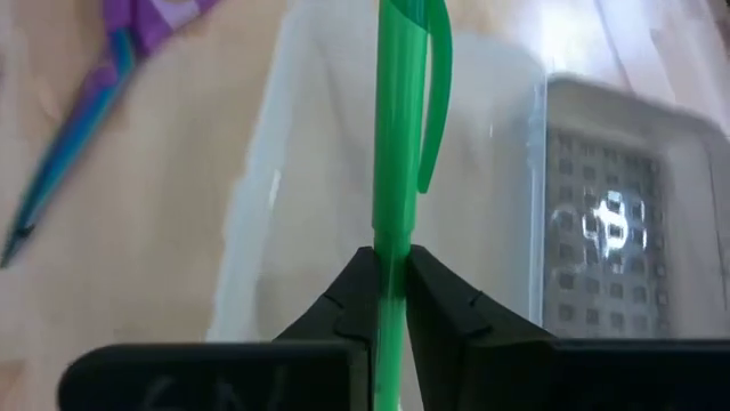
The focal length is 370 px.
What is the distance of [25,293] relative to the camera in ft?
0.500

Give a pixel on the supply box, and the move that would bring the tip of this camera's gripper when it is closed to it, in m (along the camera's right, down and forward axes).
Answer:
(325, 194), offset (-0.030, -0.023, 0.081)

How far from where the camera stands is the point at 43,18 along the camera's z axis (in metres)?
0.178

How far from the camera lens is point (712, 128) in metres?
0.227

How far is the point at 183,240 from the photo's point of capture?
171 mm

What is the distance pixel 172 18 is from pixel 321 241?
0.453 feet

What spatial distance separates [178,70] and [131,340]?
0.131 m

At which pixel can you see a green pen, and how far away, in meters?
(398,148), 0.091 meters

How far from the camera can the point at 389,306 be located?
0.314 feet

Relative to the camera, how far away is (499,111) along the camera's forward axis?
0.225m

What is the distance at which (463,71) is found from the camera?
0.736 ft

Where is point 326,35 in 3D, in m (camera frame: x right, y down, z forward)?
(-0.021, -0.094, 0.208)

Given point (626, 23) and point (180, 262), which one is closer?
point (180, 262)

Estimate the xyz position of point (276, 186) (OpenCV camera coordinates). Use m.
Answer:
(-0.043, -0.009, 0.185)

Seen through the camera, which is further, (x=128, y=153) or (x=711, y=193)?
(x=711, y=193)

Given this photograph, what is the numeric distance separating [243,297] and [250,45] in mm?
131

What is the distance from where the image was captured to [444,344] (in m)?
0.070

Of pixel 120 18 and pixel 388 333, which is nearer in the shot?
pixel 388 333

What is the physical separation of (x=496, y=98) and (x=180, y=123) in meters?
0.179
